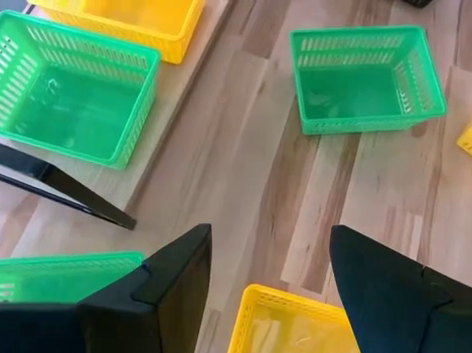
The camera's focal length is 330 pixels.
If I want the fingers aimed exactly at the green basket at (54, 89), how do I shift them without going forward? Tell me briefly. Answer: The move is 20.8 centimeters left and 3.4 centimeters up.
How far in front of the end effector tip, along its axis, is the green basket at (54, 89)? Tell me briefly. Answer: Around 24.6 centimeters forward.
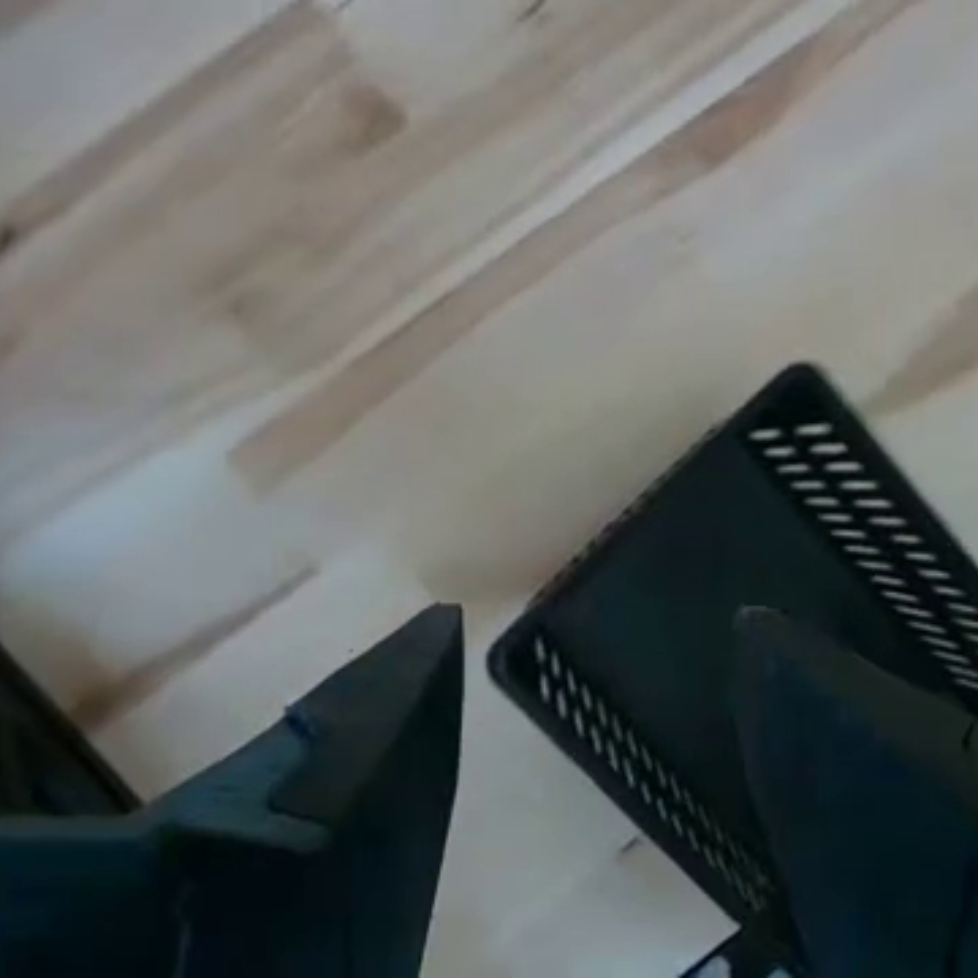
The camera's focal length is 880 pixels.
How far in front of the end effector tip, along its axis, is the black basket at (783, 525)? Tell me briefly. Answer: Around 16.4 centimeters forward.
